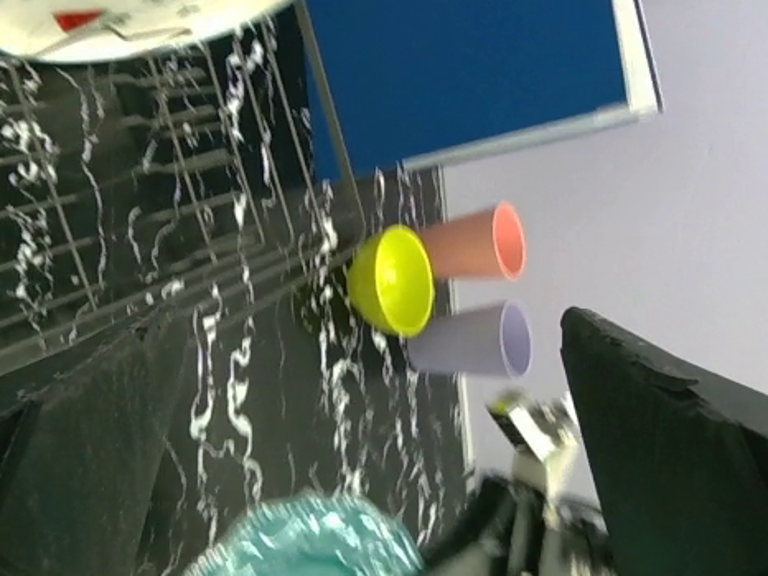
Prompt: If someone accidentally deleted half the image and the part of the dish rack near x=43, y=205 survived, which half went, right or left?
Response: right

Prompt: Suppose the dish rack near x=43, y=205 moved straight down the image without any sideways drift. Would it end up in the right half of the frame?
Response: no

